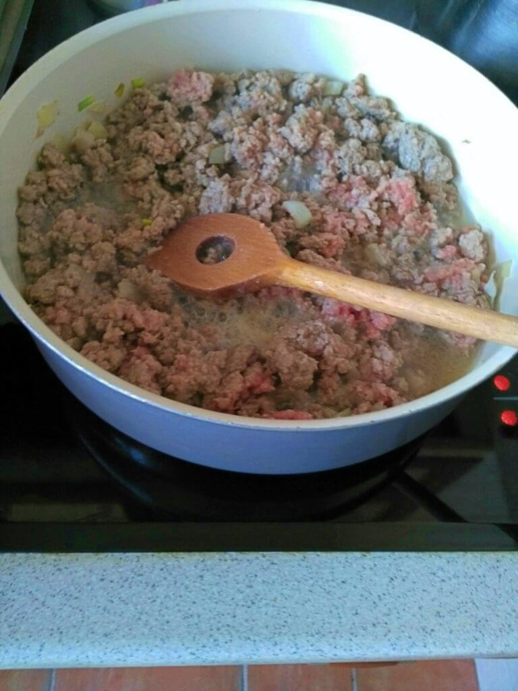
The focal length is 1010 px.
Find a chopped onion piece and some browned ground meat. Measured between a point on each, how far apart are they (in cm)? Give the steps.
Chopped onion piece: at (498, 280), depth ≈ 51.7 cm
Browned ground meat: at (253, 177), depth ≈ 54.0 cm
Offset in the image plane ≈ 13.8 cm
Depth offset = 54.0 - 51.7 = 2.3 cm
Straight-line distance = √(offset in the image plane² + depth offset²) = √(13.8² + 2.3²) = 14.0 cm
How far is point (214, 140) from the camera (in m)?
0.55
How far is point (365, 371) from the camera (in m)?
0.48
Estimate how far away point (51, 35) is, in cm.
57.3
